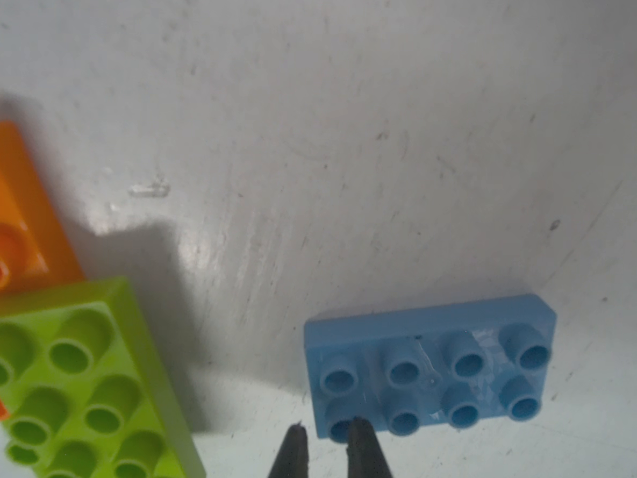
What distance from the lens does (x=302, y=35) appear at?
7.0cm

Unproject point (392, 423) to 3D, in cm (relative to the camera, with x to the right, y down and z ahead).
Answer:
(1.9, 4.6, 10.2)

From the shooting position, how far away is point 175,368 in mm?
100

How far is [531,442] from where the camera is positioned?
5.17 inches

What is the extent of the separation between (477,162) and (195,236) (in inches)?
2.67

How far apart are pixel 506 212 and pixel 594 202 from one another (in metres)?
0.022

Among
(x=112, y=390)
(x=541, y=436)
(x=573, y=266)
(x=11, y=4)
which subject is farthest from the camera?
(x=541, y=436)

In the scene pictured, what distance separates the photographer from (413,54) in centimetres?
7.5

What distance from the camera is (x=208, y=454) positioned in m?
0.116

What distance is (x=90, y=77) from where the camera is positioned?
0.067 metres

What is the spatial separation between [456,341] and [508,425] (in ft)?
0.162

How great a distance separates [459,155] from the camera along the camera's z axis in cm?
8.6

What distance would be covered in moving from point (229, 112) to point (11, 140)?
46mm

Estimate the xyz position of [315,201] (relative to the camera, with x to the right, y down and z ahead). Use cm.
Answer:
(-0.1, -0.8, 8.5)

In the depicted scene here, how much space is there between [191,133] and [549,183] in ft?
0.276

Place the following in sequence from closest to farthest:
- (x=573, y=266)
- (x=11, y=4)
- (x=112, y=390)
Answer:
(x=11, y=4), (x=112, y=390), (x=573, y=266)

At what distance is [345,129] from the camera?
79mm

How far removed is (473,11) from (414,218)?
4.2 centimetres

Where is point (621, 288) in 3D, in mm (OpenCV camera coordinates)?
(82, 12, 109)

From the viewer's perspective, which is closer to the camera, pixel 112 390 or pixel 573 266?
pixel 112 390

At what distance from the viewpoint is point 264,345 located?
100mm

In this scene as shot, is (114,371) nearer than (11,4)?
No
